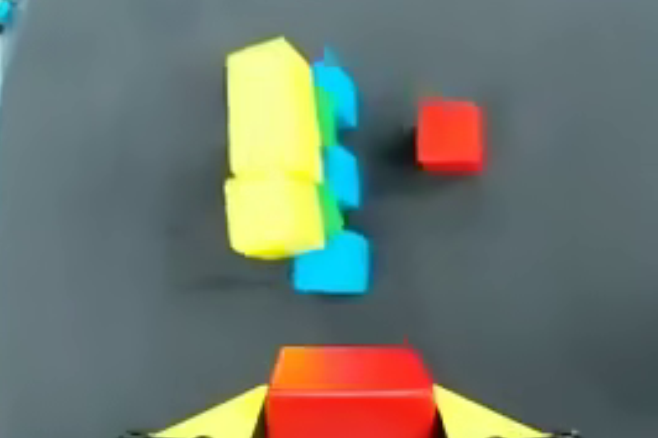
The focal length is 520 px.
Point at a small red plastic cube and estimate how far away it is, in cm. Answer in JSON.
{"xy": [448, 122], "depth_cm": 26.1}
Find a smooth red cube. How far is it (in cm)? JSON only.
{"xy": [350, 409], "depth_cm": 8.8}
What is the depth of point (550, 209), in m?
0.26
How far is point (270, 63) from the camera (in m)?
0.23
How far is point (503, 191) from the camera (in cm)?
27.4
